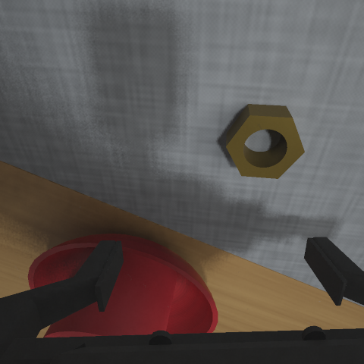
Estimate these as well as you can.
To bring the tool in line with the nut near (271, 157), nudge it right.
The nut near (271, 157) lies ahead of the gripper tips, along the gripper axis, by 0.9 cm.
